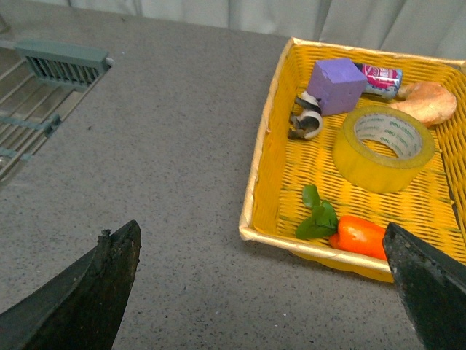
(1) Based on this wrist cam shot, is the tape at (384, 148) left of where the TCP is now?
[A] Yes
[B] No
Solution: [B]
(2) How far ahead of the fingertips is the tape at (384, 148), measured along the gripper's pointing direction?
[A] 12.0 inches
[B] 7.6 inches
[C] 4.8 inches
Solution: [A]
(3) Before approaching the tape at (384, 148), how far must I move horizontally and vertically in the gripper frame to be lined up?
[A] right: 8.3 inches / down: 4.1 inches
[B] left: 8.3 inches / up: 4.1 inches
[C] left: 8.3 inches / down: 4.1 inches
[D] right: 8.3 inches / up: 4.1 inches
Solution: [A]
